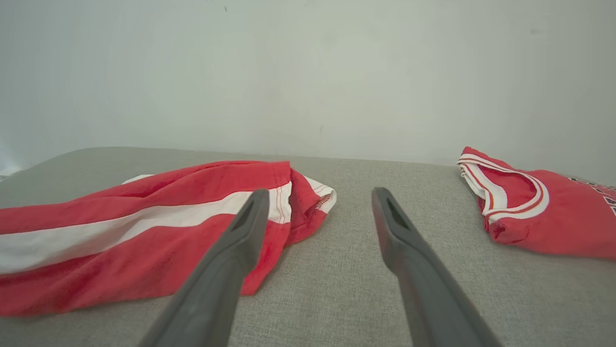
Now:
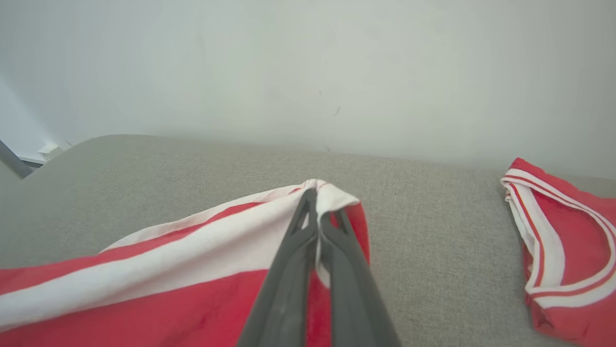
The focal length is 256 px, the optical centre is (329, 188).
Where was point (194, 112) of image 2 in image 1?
[185, 125]
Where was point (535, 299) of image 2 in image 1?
[490, 216]
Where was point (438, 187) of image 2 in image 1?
[411, 172]
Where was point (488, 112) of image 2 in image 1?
[441, 128]
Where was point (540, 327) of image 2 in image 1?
[497, 238]
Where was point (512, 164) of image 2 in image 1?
[463, 151]
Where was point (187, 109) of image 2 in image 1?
[179, 122]
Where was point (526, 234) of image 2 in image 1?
[478, 190]
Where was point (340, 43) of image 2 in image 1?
[327, 71]
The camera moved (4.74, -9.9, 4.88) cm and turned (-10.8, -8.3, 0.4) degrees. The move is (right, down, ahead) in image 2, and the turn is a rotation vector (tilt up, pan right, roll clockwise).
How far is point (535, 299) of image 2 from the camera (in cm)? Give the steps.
Same point in image 1: (490, 216)
Lens distortion: too large to triangulate
Estimated depth ≈ 18.2 cm
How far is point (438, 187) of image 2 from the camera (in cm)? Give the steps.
Same point in image 1: (411, 172)
Lens distortion: small
Without the rotation = (411, 172) rotated by (10.8, 8.3, -0.4) degrees = (457, 119)
Shift in y = 119 − 187 = -68 px
Pixels from centre = 119 − 188 = -69 px
Depth = (focal length × move down − pixels from centre × move ahead) ÷ shift = (256 × (-9.9) − (-69) × 4.88) ÷ (-68) = (-2534.4 − (-336.72)) ÷ (-68) = -2197.68 ÷ (-68) = 32.3 cm
